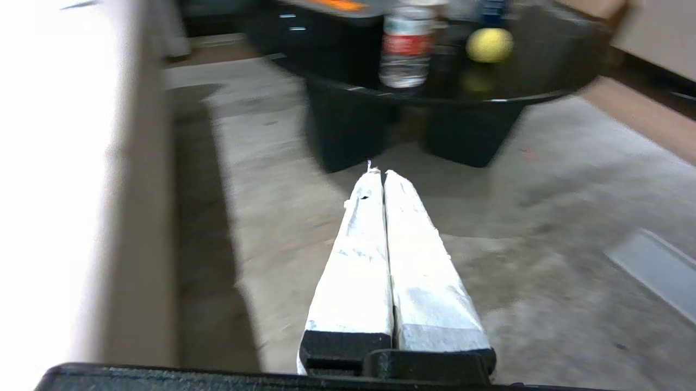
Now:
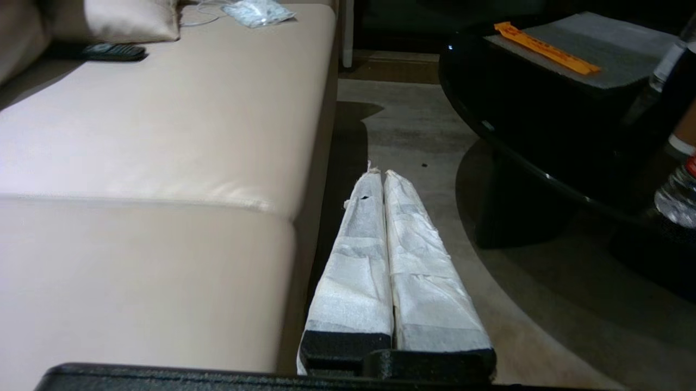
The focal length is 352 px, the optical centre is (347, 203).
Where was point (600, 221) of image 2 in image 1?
[415, 131]
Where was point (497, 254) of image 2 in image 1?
[345, 173]
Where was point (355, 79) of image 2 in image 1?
[193, 64]
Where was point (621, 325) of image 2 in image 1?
[436, 195]
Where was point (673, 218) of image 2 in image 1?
[396, 84]
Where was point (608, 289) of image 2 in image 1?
[426, 175]
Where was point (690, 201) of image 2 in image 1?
[398, 68]
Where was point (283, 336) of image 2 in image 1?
[121, 220]
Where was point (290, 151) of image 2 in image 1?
[106, 104]
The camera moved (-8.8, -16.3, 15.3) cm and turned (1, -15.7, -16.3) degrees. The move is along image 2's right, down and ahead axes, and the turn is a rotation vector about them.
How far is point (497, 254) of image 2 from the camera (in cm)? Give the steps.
Same point in image 1: (345, 173)
Lens distortion: small
Corrected for the turn = (345, 173) rotated by (-1, 15.7, 16.3) degrees = (451, 193)
Shift in y = 193 − 254 = -61 px
Pixels from centre = 193 − 203 = -10 px
Depth = (focal length × move down − pixels from centre × move ahead) / shift = (352 × (-16.3) − (-10) × 15.3) / (-61) = (-5737.6 − (-153)) / (-61) = -5584.6 / (-61) = 91.6 cm
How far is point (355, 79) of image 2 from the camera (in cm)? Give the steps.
Same point in image 1: (193, 64)
Lens distortion: small
Corrected for the turn = (193, 64) rotated by (-1, 15.7, 16.3) degrees = (337, 57)
Shift in y = 57 − 79 = -22 px
Pixels from centre = 57 − 203 = -146 px
Depth = (focal length × move down − pixels from centre × move ahead) / shift = (352 × (-16.3) − (-146) × 15.3) / (-22) = (-5737.6 − (-2233.8)) / (-22) = -3503.8 / (-22) = 159.3 cm
